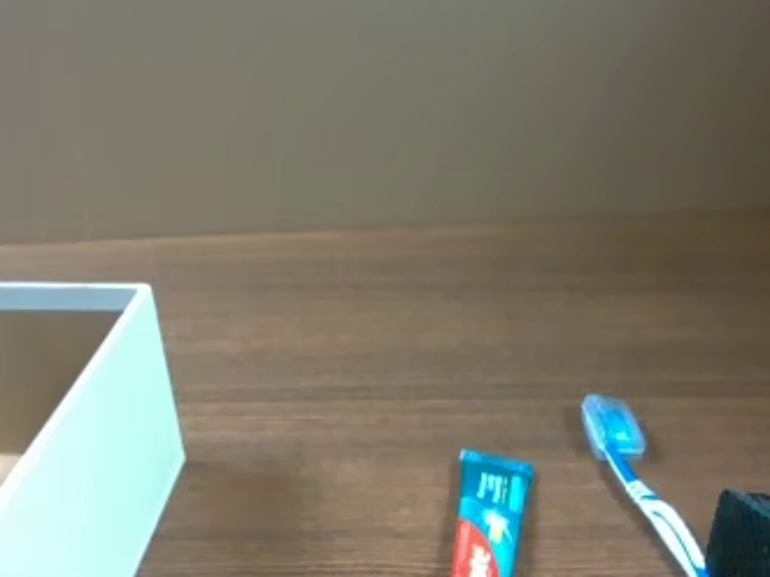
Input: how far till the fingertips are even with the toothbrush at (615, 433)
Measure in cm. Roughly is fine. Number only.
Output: 23
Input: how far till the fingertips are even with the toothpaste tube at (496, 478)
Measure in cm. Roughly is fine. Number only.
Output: 20
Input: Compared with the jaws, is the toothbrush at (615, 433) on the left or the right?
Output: right
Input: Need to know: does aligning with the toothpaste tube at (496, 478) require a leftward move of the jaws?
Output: no
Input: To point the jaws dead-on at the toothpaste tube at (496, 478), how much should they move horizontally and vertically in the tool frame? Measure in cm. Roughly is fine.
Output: right by 6; down by 17
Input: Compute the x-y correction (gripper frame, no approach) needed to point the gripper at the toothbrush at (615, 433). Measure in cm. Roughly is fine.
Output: right by 12; down by 17
